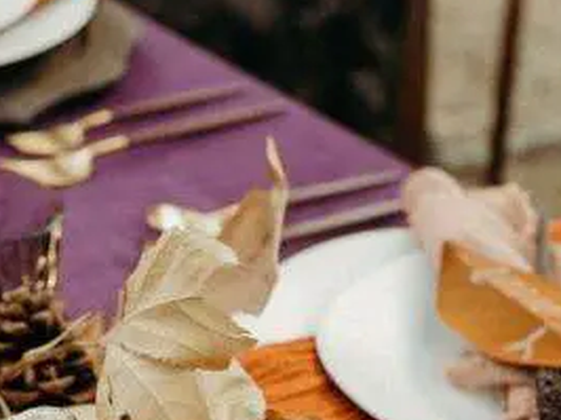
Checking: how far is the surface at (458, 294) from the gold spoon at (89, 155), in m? ~0.276m
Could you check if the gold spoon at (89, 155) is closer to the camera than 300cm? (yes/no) yes
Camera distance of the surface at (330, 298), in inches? ~47.0in
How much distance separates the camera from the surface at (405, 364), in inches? ~44.8in
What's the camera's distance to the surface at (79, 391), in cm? ~107.1cm
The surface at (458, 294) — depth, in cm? ~113.4cm
